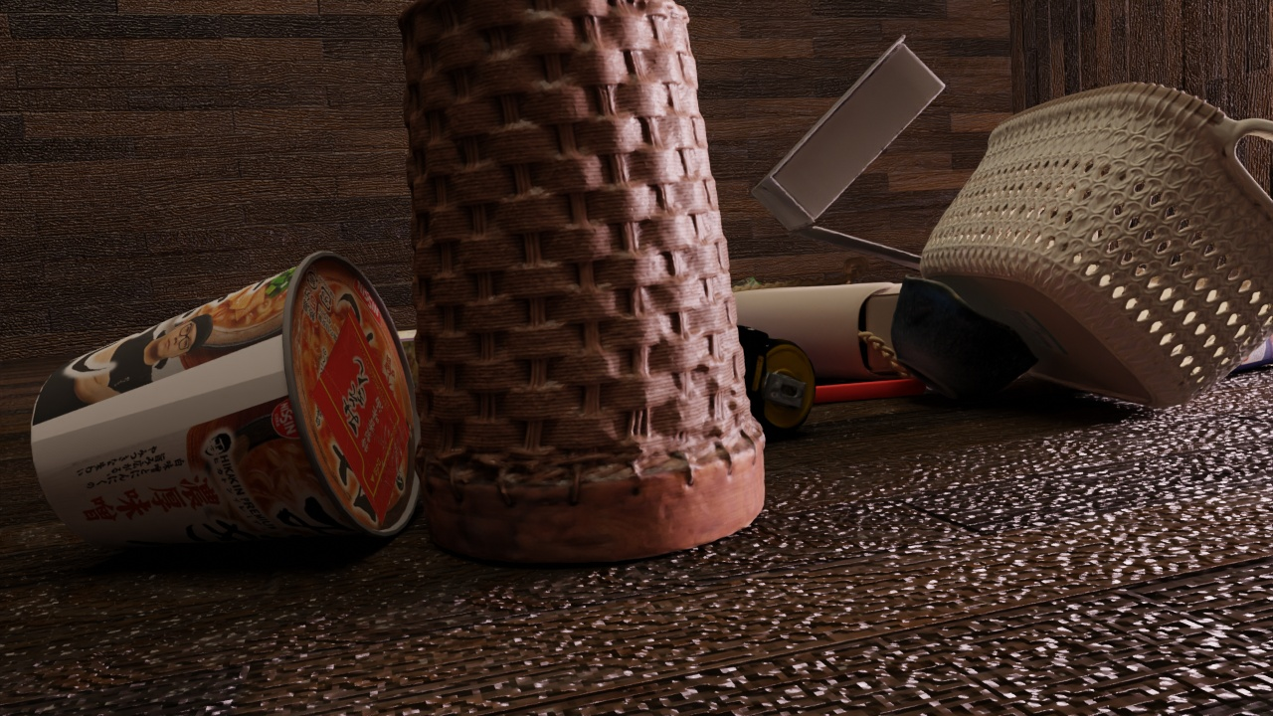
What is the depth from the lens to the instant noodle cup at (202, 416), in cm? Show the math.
Edges: (31, 416), (418, 416)
True size parallel to the image plane ≈ 16.7 cm
Apparent size = 418 − 31 = 387 px
Focal length ≈ 910 px
Distance from the camera = focal length × true size ÷ apparent size = 910 × 16.7 ÷ 387 = 39.3 cm
